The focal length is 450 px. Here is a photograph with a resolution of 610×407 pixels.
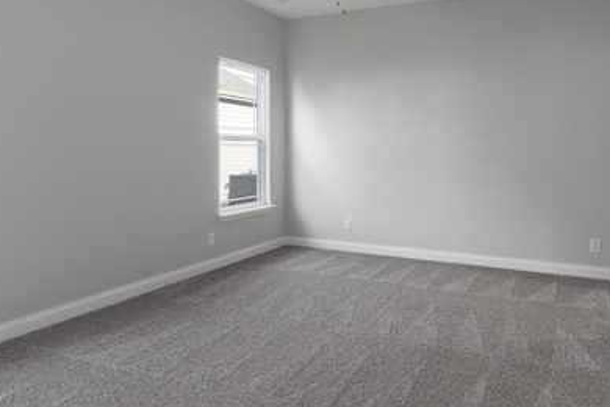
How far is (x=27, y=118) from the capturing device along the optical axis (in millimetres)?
2989

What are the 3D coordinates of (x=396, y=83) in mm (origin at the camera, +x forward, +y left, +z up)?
(4772, -1019, 1327)

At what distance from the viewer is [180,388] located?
242 centimetres

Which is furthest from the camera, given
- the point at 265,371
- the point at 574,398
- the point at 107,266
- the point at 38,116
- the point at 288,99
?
the point at 288,99

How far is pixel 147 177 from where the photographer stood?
12.6 ft

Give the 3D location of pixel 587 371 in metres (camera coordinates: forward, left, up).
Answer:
(2.40, -1.52, -0.89)

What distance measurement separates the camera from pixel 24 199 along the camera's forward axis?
3035 millimetres

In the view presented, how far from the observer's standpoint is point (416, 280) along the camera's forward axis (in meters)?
4.13

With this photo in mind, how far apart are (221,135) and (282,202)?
129 cm

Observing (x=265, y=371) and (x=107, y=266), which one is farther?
(x=107, y=266)

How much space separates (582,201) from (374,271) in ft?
6.77

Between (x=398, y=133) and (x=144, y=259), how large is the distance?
9.19 feet

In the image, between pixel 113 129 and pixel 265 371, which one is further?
pixel 113 129

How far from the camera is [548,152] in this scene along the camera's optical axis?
4.11m

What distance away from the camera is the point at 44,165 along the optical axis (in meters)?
3.12

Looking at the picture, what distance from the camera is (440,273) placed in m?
4.34

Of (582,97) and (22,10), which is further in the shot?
(582,97)

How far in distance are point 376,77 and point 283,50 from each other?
4.13ft

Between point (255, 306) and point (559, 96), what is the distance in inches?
131

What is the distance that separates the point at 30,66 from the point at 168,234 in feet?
5.57

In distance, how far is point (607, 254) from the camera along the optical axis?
3974 millimetres

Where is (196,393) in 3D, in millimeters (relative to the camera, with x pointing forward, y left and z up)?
(2368, 519, -914)

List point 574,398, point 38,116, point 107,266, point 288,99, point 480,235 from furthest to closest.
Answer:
point 288,99 → point 480,235 → point 107,266 → point 38,116 → point 574,398
